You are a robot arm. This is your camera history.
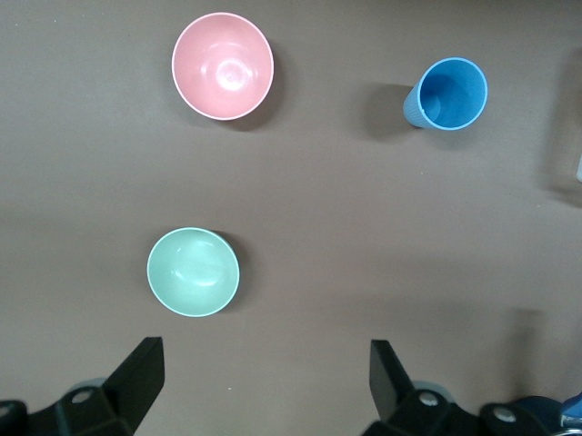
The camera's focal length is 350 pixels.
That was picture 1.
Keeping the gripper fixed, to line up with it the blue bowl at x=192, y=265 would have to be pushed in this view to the right.
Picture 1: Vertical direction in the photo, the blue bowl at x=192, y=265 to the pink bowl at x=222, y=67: up.
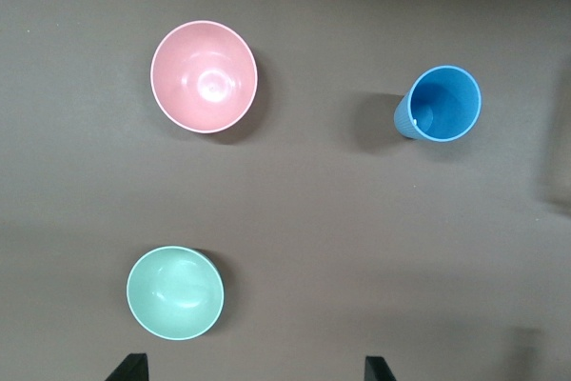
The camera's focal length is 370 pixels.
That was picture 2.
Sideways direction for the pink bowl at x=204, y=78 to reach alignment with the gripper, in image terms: right.
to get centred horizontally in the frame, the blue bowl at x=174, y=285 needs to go right.
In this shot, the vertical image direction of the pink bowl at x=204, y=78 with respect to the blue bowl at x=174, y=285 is up.
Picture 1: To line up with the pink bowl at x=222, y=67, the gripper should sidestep left.
